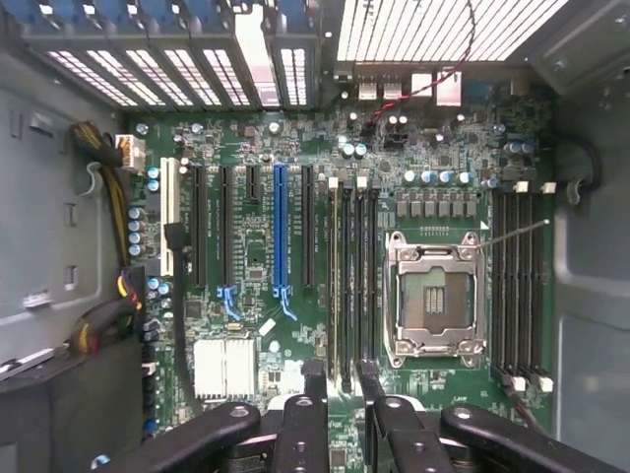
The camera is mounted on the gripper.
Question: Depth check: is the spot at pixel column 279, row 85 in front of the spot at pixel column 437, row 213 from the camera's point of view? Reply YES or NO.
Answer: YES.

Question: How far is the spot at pixel column 28, row 45 from me, looking through this camera? Answer in centimetres.
Answer: 19.4

Question: How far is the spot at pixel column 463, row 157 from where the picture was taken? Answer in centimetres.
Answer: 29.8

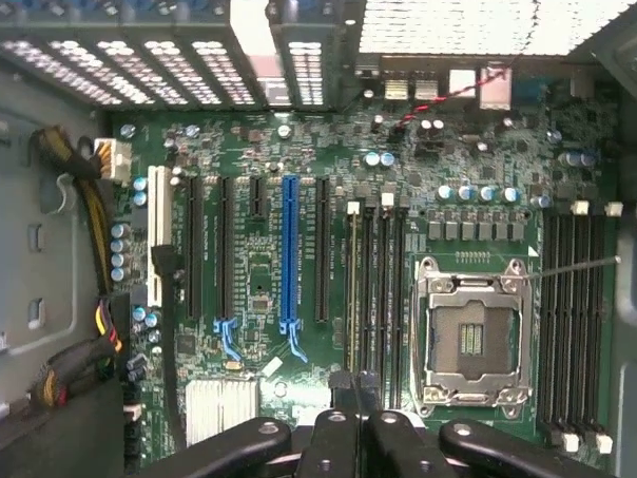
Question: Depth check: is the spot at pixel column 561, row 278 in front of the spot at pixel column 546, row 471 from the camera's point of view? Reply YES or NO.
Answer: NO.

Question: How far is the spot at pixel column 4, row 69 from me, looking through this camera? Answer in centimetres.
Answer: 19.3

Question: How far is the spot at pixel column 600, row 40 from where the picture was taken? Answer in centimetres.
Answer: 20.6

